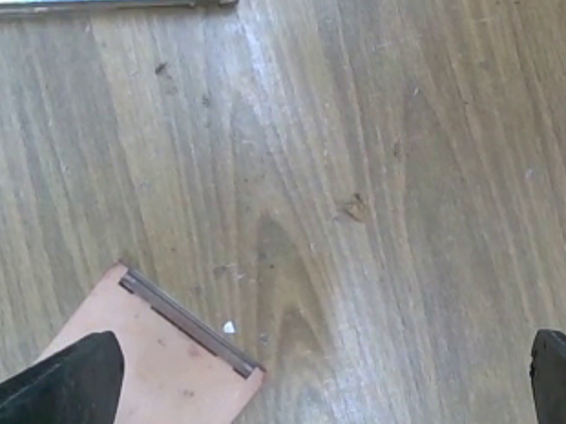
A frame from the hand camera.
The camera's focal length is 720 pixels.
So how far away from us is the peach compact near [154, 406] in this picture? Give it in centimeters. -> That's 25.0 centimetres.
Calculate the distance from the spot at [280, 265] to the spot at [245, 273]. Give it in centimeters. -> 1.3 centimetres or so.
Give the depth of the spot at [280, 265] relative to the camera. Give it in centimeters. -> About 26.8 centimetres from the camera.
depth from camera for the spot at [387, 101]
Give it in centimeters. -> The spot at [387, 101] sits about 27.5 centimetres away.
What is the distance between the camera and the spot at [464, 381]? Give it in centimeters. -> 27.4 centimetres.
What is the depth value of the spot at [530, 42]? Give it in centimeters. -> Approximately 28.3 centimetres.
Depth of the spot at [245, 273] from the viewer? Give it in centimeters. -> I'd say 26.6 centimetres.
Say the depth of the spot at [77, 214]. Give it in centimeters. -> Roughly 26.0 centimetres from the viewpoint.
